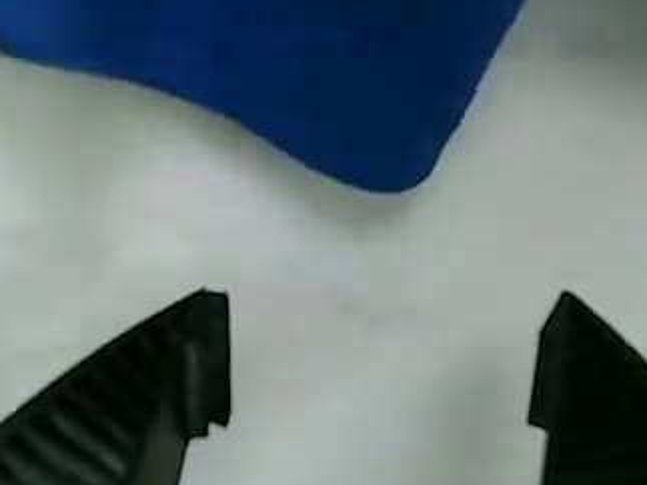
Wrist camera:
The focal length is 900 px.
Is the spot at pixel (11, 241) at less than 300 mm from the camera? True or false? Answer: true
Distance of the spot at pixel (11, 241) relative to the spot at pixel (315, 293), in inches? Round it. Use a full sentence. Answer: The segment joining the spot at pixel (315, 293) and the spot at pixel (11, 241) has a length of 2 in.
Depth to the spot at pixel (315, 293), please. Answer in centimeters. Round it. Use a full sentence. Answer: The spot at pixel (315, 293) appears at a camera distance of 16 cm.
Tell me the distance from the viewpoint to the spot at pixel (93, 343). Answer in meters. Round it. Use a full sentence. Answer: The spot at pixel (93, 343) has a depth from the camera of 0.16 m.
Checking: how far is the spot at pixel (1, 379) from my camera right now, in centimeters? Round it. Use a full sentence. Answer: The spot at pixel (1, 379) lies at roughly 16 cm from the camera.
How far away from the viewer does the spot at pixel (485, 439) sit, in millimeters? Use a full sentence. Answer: Relative to the camera, the spot at pixel (485, 439) sits at a depth of 167 mm.
